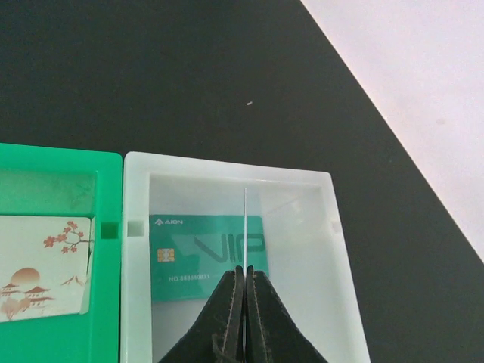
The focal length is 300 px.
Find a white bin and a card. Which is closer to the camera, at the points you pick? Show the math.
White bin: at (295, 200), depth ≈ 19.6 cm
Card: at (44, 249), depth ≈ 16.8 cm
Depths: 16.8 < 19.6
Closer: card
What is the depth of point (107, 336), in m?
0.11
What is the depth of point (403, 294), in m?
0.30
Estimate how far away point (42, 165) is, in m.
0.12
